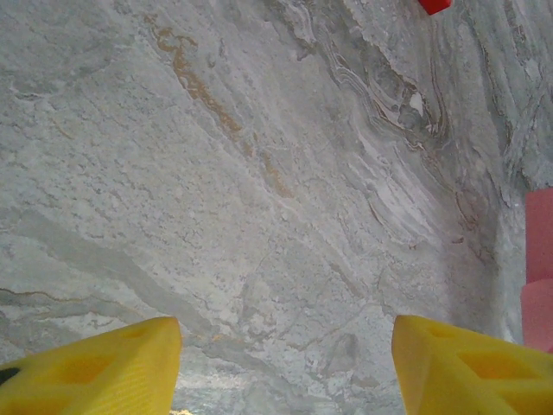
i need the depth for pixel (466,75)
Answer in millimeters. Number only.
350

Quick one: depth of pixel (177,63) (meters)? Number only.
0.174

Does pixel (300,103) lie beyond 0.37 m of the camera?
Nope

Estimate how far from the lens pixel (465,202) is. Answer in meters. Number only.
0.354

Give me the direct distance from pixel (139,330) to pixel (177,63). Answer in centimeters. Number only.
14.1

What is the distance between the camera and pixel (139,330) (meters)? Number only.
0.082

